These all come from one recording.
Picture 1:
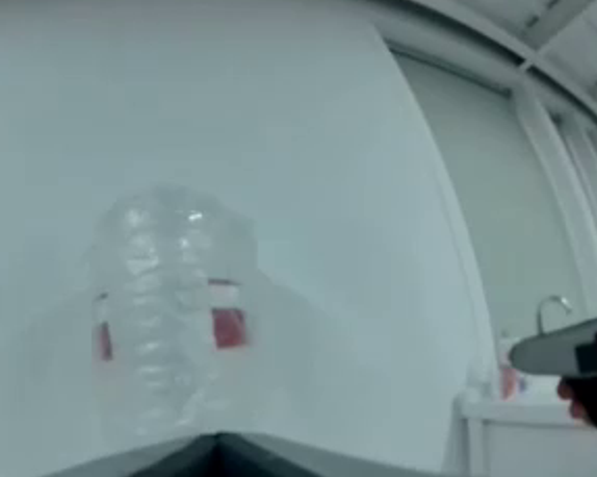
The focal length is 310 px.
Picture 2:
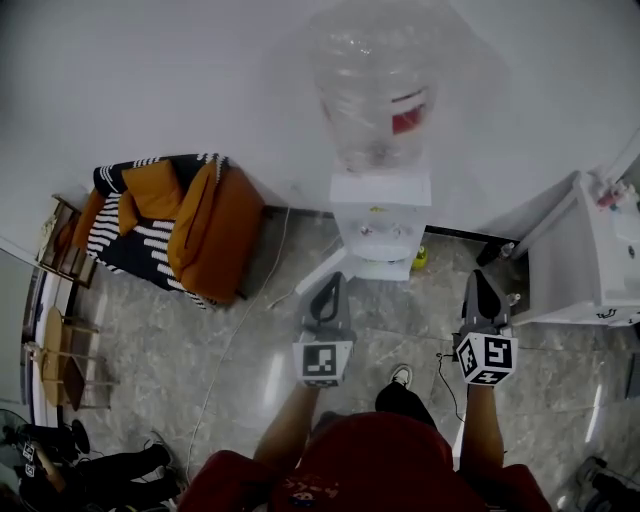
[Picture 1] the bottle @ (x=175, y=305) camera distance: 41.4cm
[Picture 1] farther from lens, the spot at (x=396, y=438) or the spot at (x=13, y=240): the spot at (x=396, y=438)
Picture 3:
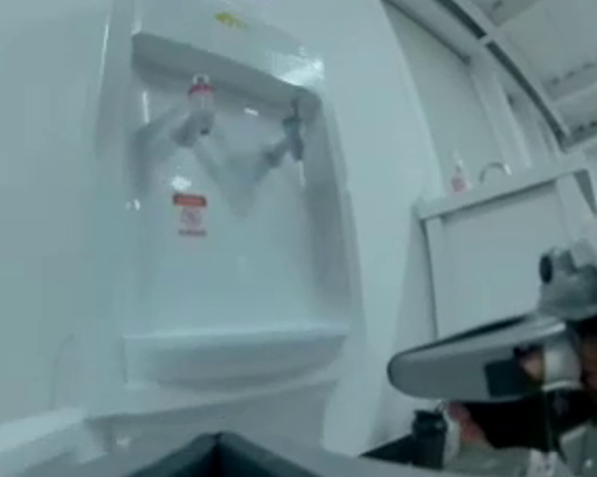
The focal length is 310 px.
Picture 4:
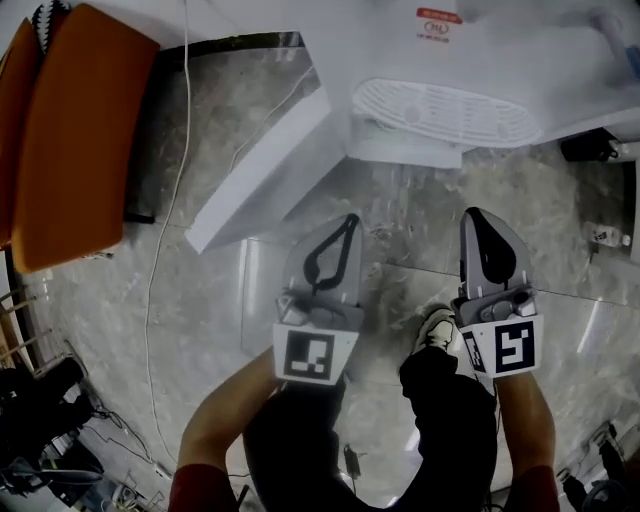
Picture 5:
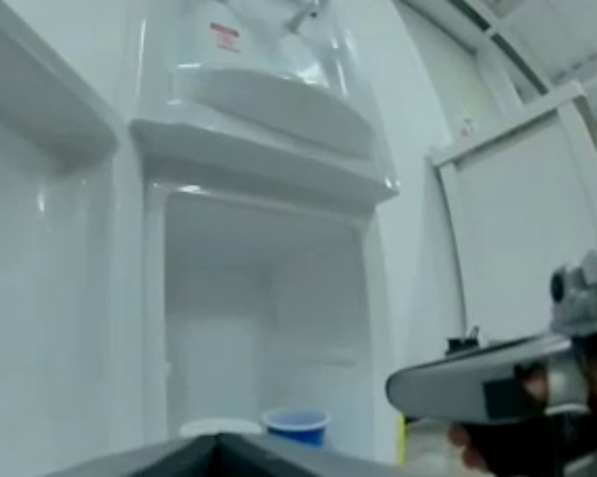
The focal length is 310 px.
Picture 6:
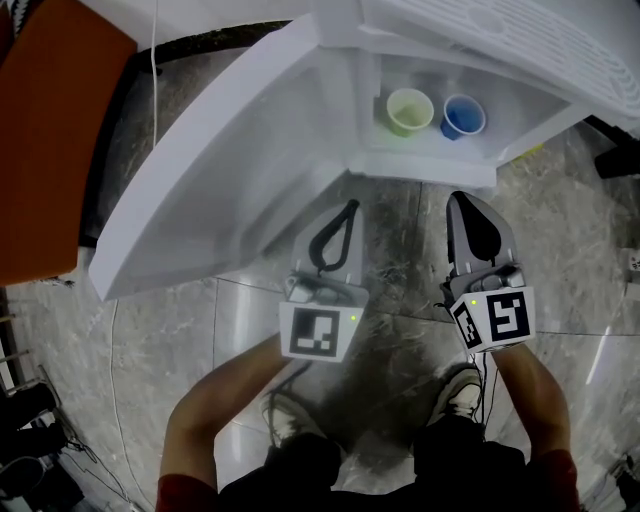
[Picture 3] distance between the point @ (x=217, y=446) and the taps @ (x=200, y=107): 27.1cm
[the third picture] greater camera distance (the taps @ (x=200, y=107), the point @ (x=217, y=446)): the taps
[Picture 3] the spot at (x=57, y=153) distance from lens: 47.2cm
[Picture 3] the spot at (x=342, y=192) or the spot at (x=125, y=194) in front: the spot at (x=125, y=194)
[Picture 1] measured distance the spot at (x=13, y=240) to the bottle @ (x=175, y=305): 55.7cm
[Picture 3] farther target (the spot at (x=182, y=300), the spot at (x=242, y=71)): the spot at (x=242, y=71)
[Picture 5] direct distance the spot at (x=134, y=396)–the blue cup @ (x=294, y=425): 17.6cm
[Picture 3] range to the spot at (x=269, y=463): 7.7cm
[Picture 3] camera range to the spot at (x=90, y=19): 59.2cm
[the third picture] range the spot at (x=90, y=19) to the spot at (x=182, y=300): 79.8cm
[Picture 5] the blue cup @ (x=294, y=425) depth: 27.3cm
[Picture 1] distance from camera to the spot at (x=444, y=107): 185.5cm
